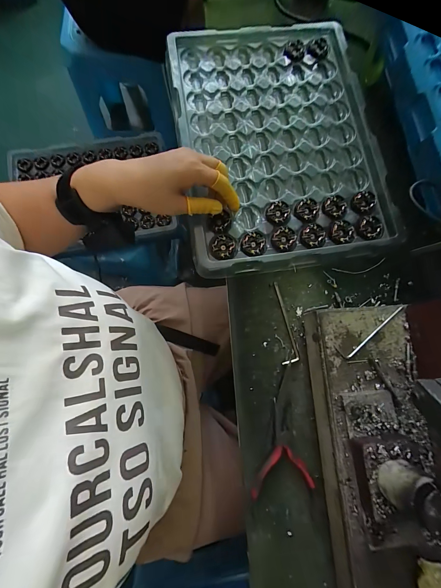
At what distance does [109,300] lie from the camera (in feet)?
0.826

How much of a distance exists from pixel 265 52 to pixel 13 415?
546 millimetres

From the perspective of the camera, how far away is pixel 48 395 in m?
0.183

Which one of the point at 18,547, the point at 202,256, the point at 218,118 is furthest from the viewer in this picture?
the point at 218,118

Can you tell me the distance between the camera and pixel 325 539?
0.274m

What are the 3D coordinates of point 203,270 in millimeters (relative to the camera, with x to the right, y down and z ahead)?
(-21, -29, 319)

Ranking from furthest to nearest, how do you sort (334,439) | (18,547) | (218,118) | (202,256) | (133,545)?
(218,118) → (202,256) → (334,439) → (133,545) → (18,547)

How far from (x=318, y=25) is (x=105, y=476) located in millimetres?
610

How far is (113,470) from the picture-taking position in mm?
195

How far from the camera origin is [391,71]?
13.82 inches

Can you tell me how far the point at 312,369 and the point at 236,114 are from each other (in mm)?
365

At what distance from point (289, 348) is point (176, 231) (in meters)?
0.406

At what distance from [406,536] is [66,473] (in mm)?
294

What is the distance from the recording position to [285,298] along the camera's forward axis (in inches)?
13.11

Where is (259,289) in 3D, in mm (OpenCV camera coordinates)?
(50, -6, 332)

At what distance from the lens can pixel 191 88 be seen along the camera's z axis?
0.381 m

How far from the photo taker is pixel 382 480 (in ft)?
0.703

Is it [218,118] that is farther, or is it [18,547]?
[218,118]

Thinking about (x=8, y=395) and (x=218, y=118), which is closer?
(x=8, y=395)

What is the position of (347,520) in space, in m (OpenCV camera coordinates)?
(0.118, 0.210, 0.240)

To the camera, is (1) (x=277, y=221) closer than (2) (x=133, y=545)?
No

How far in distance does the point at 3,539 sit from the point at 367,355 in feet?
1.025

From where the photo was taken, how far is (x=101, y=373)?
0.699 ft
